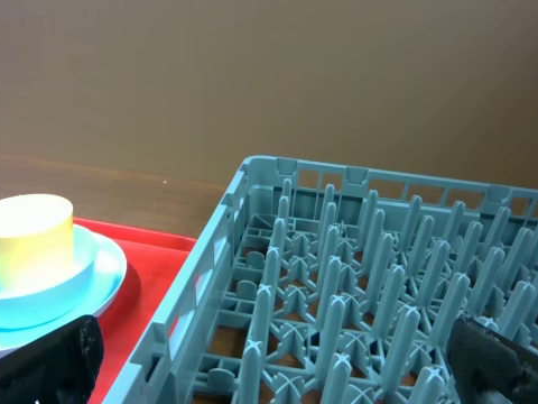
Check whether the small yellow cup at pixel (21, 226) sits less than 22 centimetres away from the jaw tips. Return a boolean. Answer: False
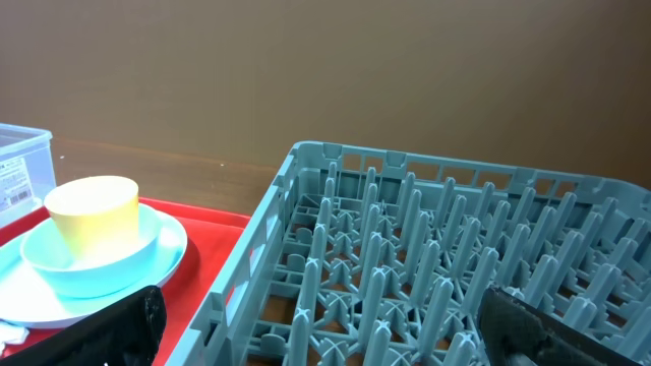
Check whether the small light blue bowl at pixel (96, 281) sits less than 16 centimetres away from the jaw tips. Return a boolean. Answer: False
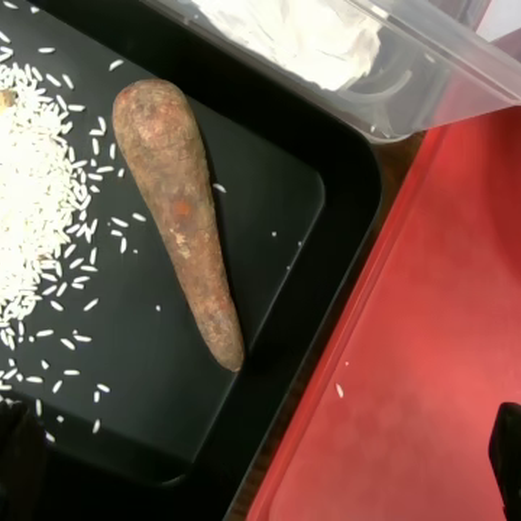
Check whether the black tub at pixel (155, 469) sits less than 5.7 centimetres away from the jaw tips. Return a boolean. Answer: False
